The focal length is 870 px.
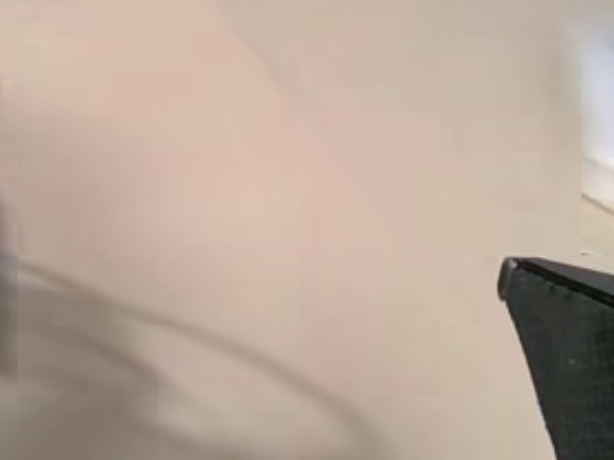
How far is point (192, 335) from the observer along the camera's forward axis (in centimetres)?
36.2

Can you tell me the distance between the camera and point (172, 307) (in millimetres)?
374

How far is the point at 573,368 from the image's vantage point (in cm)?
9.4

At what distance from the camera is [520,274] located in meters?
0.107

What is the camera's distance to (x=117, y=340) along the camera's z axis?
0.352m

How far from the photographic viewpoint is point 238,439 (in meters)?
0.322

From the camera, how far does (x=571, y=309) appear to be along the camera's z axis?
95 millimetres

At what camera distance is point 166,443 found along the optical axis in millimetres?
315

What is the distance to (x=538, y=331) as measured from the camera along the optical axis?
10.2 centimetres
